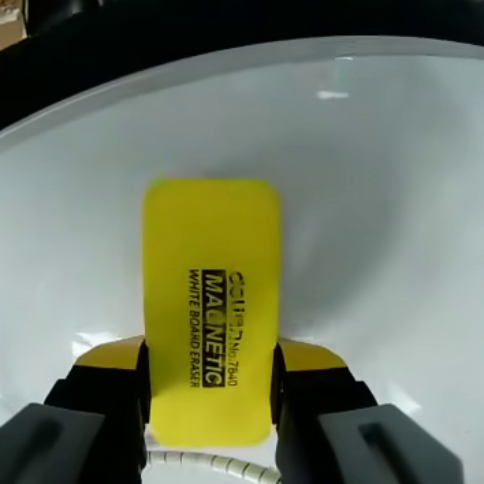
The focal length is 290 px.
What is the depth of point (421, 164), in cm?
13.3
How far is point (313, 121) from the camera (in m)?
0.137
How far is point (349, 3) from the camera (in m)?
0.142
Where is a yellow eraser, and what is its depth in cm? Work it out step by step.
Location: (211, 230)
Opposite edges: (145, 313), (278, 313)
Apparent size = 278 - 145 = 133 px
Physical size ≈ 4.4 cm
Depth = focal length * physical size / apparent size = 290 * 4.4 / 133 = 9.6 cm
